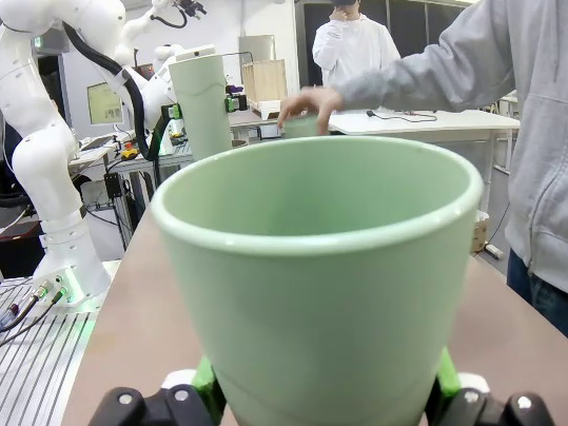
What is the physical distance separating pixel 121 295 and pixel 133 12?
607.0 cm

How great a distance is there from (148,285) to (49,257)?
1.275 feet

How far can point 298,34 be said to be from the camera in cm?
571.8

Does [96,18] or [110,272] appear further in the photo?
[110,272]

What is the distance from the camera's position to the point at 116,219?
2384 mm

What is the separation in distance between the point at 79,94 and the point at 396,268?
5824mm

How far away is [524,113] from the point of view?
0.495m

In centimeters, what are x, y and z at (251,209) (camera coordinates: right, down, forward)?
(-1.1, -0.1, 12.3)

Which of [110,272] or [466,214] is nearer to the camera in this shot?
[466,214]

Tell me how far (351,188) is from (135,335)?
0.442 meters

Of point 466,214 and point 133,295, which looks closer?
point 466,214

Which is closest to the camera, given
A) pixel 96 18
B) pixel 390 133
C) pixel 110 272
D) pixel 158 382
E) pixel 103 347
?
pixel 158 382

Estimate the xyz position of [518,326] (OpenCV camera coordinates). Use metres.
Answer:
(0.292, 0.141, 0.394)

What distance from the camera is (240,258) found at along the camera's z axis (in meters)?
0.062

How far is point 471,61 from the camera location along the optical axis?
0.547 metres

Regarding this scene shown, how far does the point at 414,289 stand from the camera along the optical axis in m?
0.066

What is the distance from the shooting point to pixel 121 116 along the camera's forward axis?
114.97 inches

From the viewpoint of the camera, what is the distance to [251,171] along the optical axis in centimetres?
12.0

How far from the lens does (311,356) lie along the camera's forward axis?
0.070 metres

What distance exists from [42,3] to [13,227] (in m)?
2.121

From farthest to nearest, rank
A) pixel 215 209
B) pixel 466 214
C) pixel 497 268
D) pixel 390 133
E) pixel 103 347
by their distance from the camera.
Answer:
pixel 497 268, pixel 390 133, pixel 103 347, pixel 215 209, pixel 466 214

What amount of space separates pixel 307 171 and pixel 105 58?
741 mm

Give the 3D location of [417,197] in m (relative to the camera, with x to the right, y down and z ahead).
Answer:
(0.039, -0.005, 0.107)
